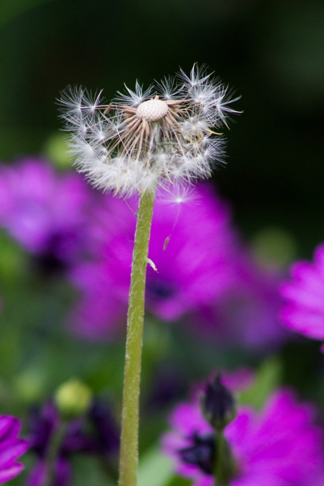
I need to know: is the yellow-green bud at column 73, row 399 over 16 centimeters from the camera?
Yep.
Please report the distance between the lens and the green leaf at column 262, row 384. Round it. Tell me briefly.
Around 35 centimeters.
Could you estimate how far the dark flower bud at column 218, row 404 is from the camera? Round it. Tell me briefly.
That's 27 centimeters.
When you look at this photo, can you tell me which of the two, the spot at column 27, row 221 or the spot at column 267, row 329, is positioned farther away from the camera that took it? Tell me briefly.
It's the spot at column 267, row 329.
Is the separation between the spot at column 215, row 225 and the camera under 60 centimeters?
Yep.
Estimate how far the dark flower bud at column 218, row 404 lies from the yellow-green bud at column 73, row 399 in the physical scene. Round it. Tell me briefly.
It comes to 5 centimeters.
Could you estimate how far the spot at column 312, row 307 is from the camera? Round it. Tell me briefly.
Roughly 28 centimeters.
